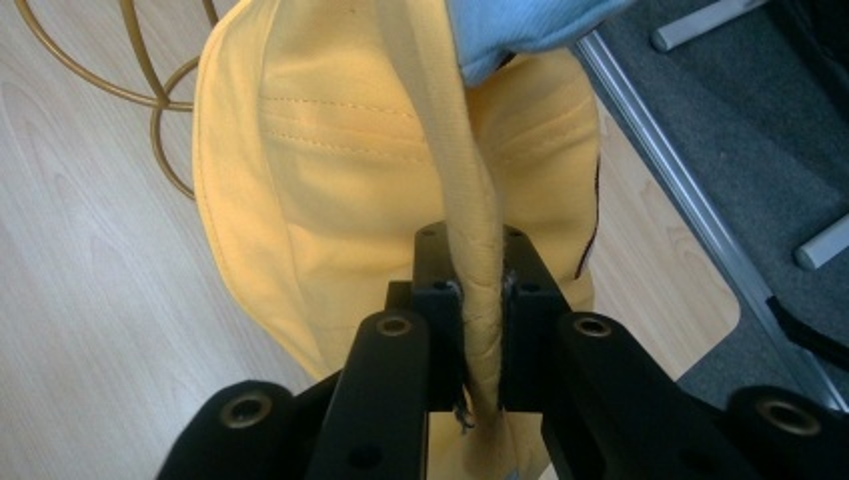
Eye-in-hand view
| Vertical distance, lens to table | 374mm |
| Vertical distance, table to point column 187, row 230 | 0mm |
